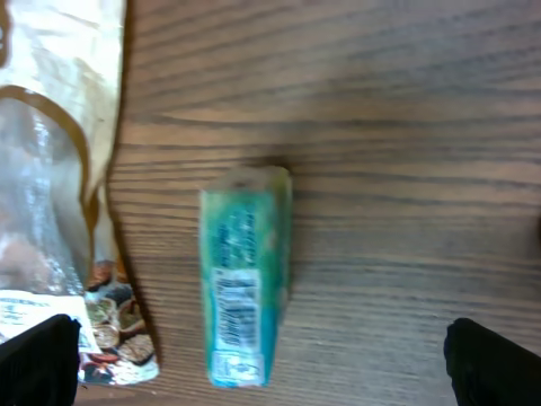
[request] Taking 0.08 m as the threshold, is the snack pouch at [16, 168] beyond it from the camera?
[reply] Yes.
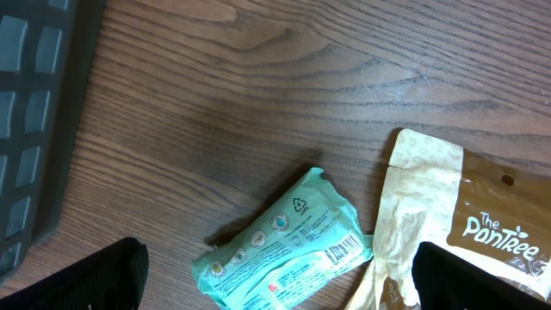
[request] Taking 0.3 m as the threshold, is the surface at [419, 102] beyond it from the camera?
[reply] No.
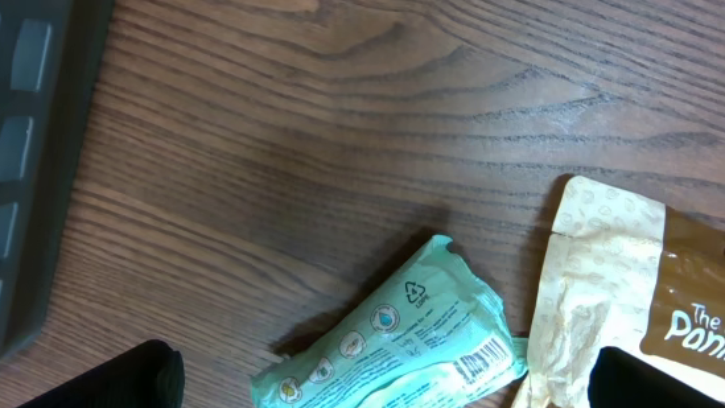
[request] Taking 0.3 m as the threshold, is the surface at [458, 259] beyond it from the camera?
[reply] No.
